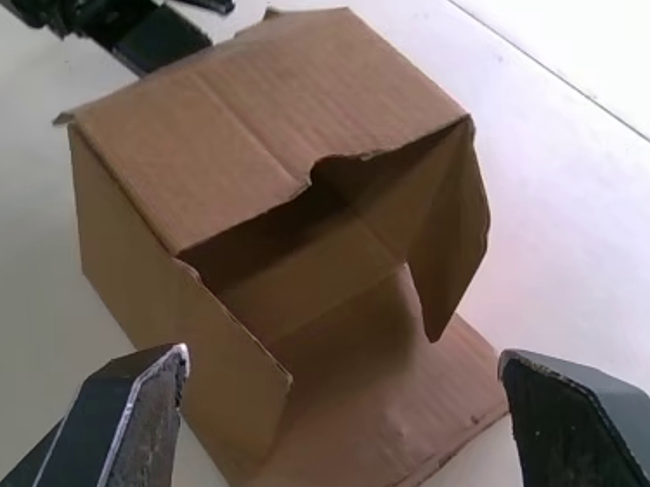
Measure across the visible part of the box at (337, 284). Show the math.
True size ≈ 15.9 cm
Edge pixels: (183, 60), (454, 453)
Size in pixels = √((454 - 183)² + (453 - 60)²) = 477 px
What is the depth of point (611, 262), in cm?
29.2
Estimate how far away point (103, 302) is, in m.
0.248
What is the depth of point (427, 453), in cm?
22.7
